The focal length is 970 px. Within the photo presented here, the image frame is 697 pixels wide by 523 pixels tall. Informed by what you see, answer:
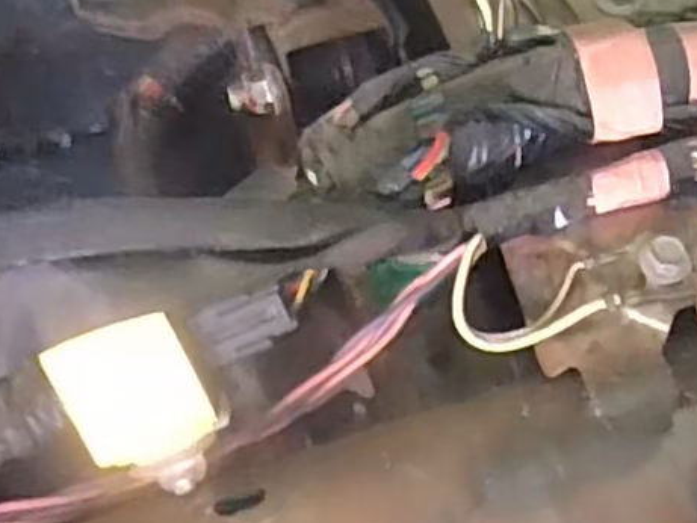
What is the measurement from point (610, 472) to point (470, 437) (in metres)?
0.034

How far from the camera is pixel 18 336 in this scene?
7.64 inches

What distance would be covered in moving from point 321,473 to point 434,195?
0.080 m

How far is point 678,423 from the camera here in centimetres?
22.3

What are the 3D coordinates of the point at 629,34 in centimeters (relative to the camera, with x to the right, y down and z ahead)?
(7.7, -6.2, 25.8)

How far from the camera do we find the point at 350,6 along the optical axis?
343mm

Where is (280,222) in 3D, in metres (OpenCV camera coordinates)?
(-0.013, -0.008, 0.206)

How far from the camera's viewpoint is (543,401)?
236 mm

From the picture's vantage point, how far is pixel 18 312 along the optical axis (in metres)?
0.193

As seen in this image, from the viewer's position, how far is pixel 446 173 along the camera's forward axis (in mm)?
263

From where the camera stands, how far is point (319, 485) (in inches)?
9.10

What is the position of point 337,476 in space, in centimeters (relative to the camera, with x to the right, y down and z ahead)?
(-0.2, 5.0, 23.2)

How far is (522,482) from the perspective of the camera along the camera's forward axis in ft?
0.724

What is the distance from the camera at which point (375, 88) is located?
0.894ft
